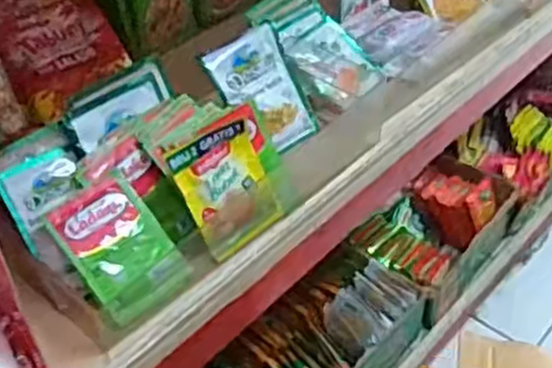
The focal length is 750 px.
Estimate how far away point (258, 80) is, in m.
0.64
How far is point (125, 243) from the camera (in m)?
0.52
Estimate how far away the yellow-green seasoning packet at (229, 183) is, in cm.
55.8
